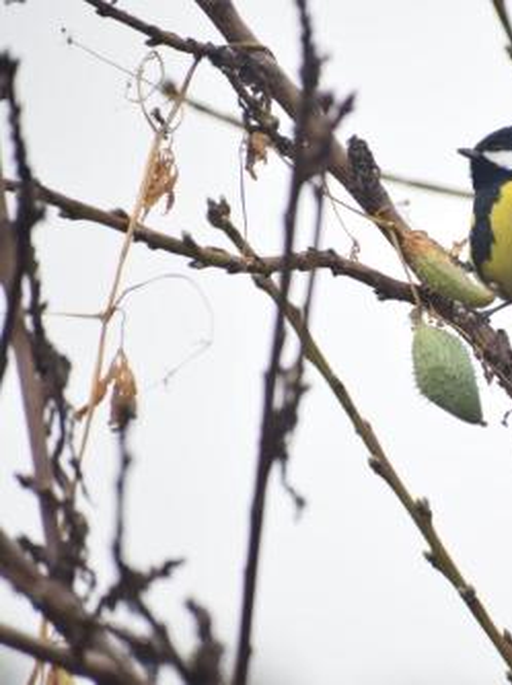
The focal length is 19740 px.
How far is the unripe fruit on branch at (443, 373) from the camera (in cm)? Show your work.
Endpoints: (418, 323), (483, 424)
Physical span ≈ 4.2 cm
Span in the image = √((483 − 418)² + (424 − 323)²) = 120 px
Depth = focal length × physical span ÷ span in the image = 19740 × 4.2 ÷ 120 = 690.9 cm
